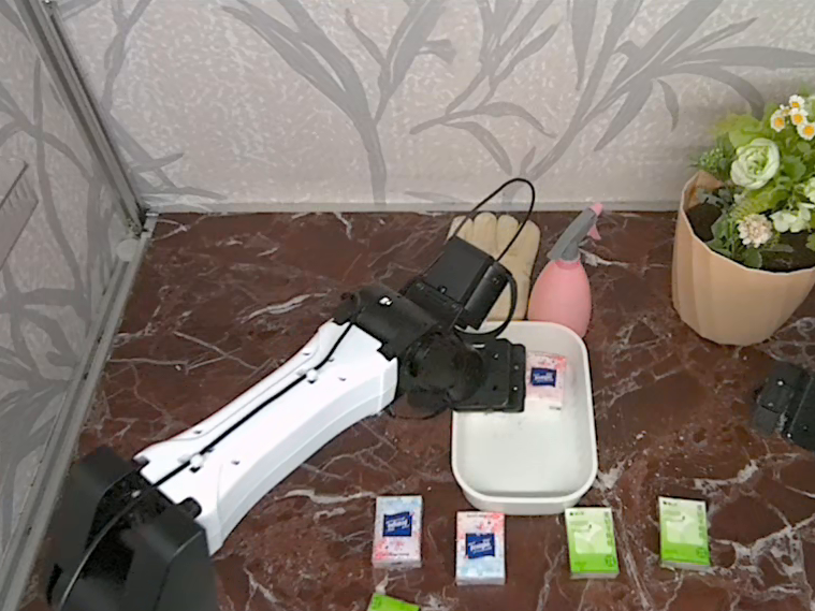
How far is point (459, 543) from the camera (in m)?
0.87
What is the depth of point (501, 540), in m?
0.87
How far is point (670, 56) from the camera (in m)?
1.07
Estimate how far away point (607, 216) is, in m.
1.22
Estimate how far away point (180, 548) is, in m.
0.43
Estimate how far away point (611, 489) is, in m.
0.94
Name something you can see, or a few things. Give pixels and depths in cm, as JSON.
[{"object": "pink spray bottle", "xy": [561, 286], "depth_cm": 98.9}, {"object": "terracotta pot with flowers", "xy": [784, 193], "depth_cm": 87.5}]
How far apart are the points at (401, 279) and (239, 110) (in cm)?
33.5
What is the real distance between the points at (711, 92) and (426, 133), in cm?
41.1
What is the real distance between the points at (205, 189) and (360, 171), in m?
0.25
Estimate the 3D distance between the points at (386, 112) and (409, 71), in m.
0.08
